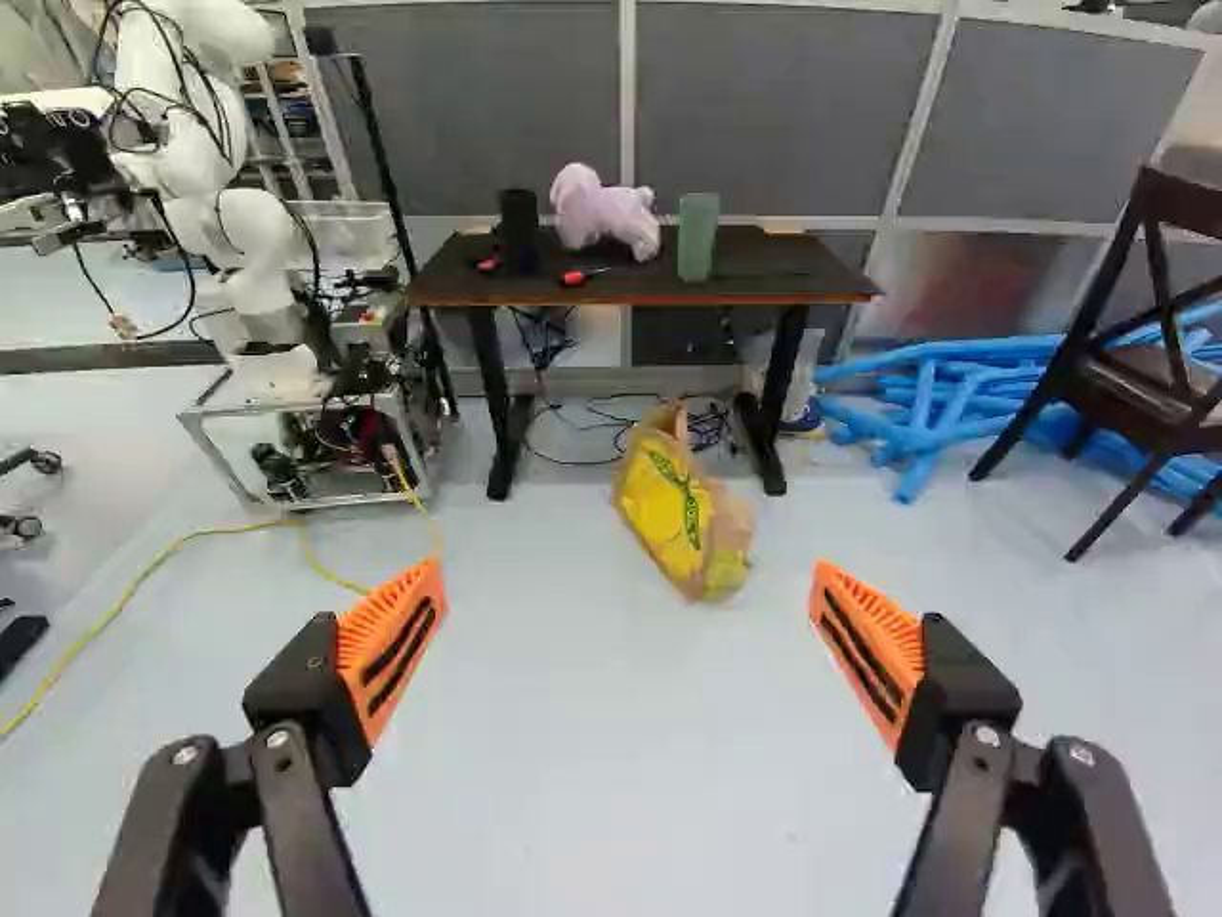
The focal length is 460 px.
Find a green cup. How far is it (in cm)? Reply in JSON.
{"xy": [699, 235], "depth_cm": 99.4}
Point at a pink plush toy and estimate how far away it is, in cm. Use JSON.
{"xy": [602, 216], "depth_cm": 112.3}
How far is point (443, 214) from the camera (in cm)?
144.0
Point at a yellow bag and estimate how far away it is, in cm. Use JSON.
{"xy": [671, 511], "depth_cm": 119.5}
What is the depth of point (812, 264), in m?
1.16
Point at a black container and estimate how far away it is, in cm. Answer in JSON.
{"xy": [518, 232], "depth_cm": 102.5}
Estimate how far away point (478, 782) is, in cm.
86.6
